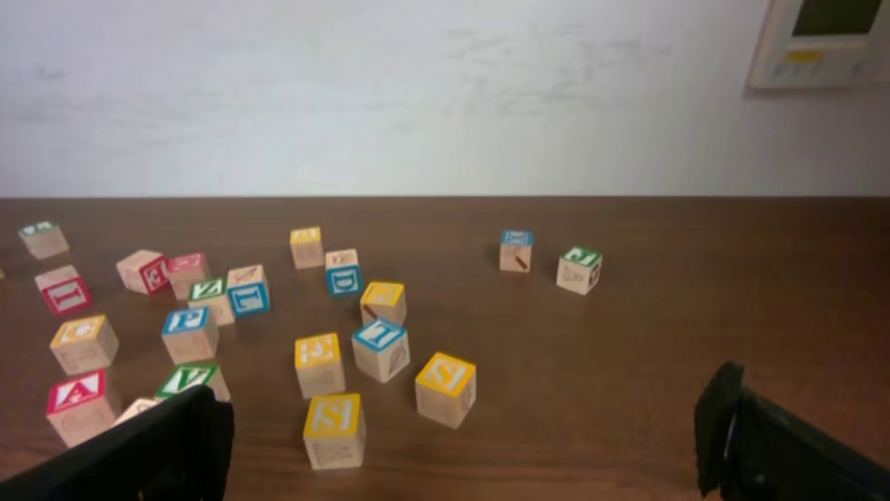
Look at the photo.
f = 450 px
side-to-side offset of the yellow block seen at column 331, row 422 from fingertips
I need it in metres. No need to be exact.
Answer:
left by 0.07 metres
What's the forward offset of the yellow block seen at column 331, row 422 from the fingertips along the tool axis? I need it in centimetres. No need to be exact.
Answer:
13 centimetres
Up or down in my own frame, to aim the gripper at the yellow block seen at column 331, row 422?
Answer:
down
